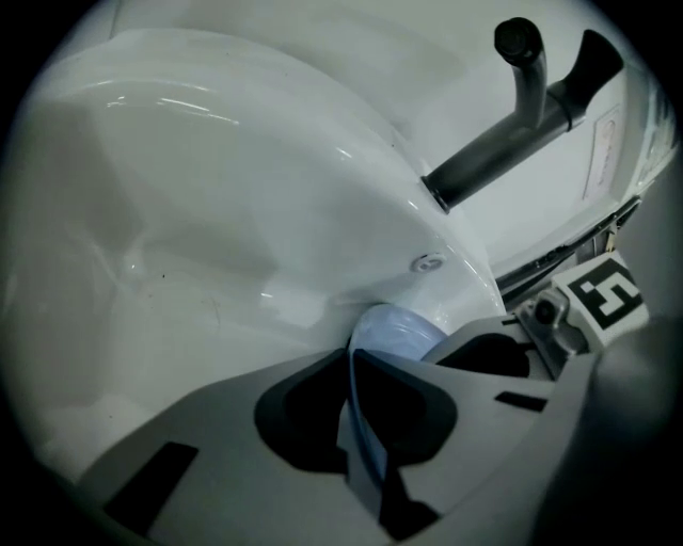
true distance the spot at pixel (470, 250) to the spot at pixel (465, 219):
0.096 m
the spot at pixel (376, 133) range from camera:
0.100 m
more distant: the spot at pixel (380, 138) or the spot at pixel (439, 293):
the spot at pixel (439, 293)
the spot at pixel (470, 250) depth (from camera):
0.180 m
